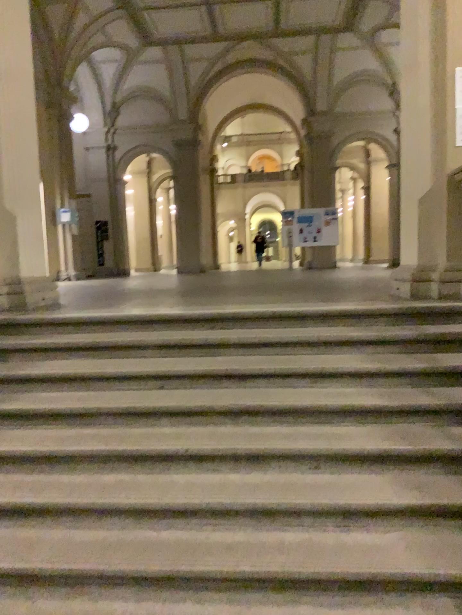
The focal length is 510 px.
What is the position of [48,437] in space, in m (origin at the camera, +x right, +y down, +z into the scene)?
(-1.01, 0.76, 2.83)

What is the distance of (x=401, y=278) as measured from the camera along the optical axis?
14.1 feet

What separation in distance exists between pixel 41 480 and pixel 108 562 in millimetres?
556

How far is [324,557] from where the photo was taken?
2158mm

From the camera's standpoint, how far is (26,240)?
4777mm

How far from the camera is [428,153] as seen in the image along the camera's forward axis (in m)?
4.24

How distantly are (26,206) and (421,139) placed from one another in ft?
11.6

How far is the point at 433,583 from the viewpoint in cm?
215

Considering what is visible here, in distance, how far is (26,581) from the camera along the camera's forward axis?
8.27 feet

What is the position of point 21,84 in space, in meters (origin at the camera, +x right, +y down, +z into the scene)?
(-1.93, -2.01, 4.73)

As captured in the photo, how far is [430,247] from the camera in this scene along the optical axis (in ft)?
14.2

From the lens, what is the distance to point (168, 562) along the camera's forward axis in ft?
7.32

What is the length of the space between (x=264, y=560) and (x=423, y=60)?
156 inches

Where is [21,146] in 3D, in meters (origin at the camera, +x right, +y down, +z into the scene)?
(-1.91, -1.42, 4.69)

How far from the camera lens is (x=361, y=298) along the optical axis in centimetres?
405
